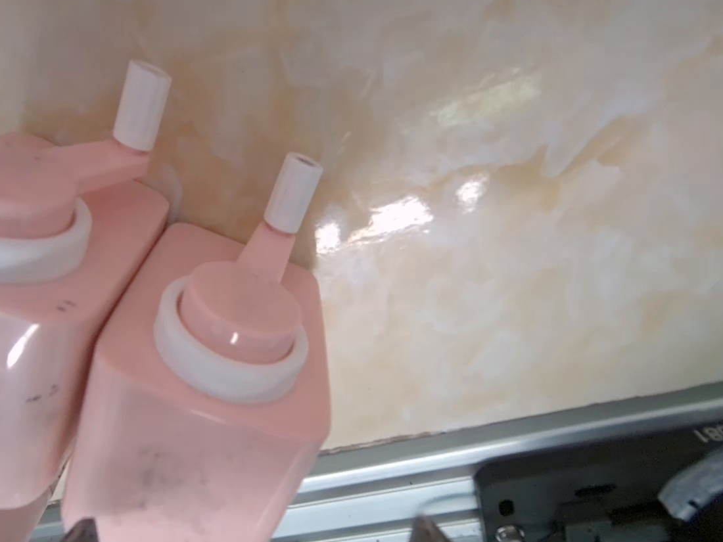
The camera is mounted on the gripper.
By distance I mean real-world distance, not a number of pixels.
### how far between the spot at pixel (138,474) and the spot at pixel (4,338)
4 cm

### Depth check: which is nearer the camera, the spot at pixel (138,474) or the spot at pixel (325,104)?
the spot at pixel (138,474)

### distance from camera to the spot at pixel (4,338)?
7 cm

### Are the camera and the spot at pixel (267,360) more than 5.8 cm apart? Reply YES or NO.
YES

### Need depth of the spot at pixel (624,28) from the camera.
14 cm

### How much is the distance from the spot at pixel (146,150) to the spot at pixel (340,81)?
6 cm

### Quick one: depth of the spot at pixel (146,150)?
12 cm

